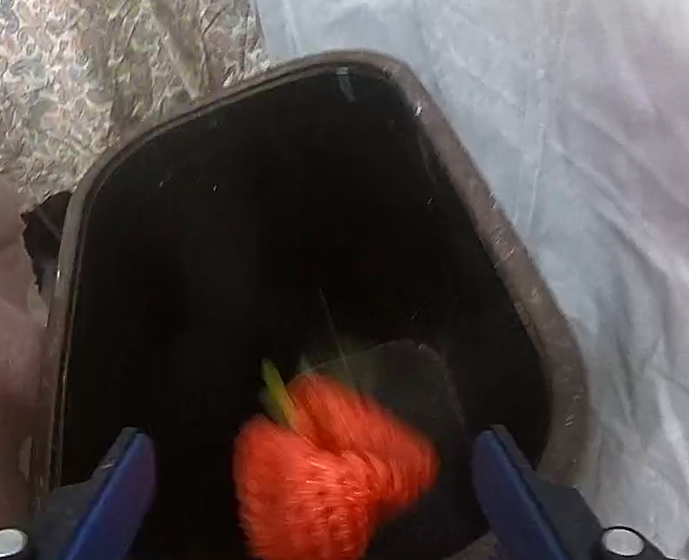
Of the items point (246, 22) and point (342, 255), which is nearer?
point (342, 255)

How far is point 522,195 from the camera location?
251mm

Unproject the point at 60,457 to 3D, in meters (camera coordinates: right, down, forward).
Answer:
(-0.116, 0.073, 0.191)

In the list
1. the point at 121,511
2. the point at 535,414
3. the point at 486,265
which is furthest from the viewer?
the point at 486,265

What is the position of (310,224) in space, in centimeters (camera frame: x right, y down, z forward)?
(-2.5, -4.2, 40.5)

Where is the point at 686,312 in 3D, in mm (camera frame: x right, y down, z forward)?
(124, 11, 166)

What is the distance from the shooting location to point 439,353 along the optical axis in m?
0.498

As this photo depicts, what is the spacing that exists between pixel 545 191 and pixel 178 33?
624 mm

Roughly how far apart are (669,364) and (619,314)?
0.112ft

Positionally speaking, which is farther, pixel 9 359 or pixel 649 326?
pixel 9 359

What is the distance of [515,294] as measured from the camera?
7.11 inches

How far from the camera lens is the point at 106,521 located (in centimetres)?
7.8

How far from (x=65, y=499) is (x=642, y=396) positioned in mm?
226

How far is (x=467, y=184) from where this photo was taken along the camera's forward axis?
21.5 centimetres

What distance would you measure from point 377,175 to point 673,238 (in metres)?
0.227

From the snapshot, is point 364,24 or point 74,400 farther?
point 364,24

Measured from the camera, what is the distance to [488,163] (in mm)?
267

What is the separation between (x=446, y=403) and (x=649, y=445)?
0.860ft

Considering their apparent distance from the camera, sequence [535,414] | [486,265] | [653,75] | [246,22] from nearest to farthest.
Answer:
[653,75] < [535,414] < [486,265] < [246,22]

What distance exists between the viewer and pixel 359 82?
0.993 ft

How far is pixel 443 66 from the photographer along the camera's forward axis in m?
0.267

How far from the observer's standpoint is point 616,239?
0.195 m

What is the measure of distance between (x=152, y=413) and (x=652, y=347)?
26.4 cm
